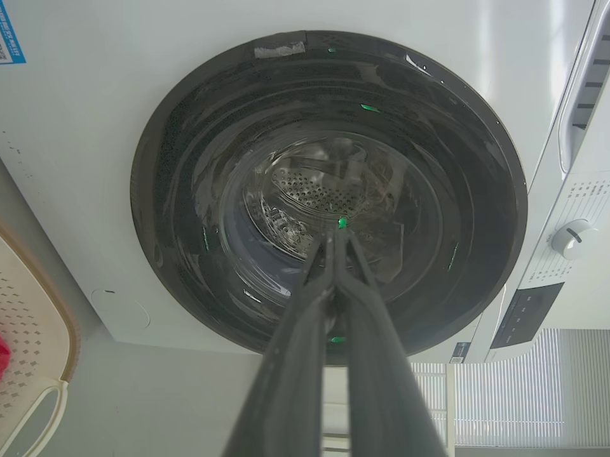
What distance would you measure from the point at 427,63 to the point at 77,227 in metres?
0.549

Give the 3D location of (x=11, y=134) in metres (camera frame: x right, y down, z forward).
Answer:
(-0.399, -0.129, 0.446)

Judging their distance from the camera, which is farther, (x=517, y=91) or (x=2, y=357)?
(x=2, y=357)

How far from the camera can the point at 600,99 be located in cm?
30.2

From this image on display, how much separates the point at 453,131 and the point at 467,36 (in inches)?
3.58

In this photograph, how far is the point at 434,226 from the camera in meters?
0.397

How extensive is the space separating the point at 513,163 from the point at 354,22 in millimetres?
222

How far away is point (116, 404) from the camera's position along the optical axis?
707 mm

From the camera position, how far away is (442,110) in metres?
0.289

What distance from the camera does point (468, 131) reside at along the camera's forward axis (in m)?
0.297

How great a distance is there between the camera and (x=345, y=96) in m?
0.300

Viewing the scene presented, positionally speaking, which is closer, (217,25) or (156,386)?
(217,25)

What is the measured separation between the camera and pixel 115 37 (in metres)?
0.346

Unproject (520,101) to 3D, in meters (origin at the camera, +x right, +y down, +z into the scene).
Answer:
(0.234, -0.139, 0.307)

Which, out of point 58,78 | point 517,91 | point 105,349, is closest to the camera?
point 517,91

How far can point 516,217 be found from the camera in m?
0.341

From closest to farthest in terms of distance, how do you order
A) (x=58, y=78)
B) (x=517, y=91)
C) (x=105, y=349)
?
(x=517, y=91), (x=58, y=78), (x=105, y=349)

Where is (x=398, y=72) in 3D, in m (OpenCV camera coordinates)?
(0.087, -0.147, 0.279)

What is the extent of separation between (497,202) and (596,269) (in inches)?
13.88

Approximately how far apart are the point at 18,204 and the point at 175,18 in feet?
1.301

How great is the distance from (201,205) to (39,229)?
319mm

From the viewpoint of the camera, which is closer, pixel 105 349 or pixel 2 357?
pixel 2 357

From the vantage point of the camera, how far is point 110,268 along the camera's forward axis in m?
0.551
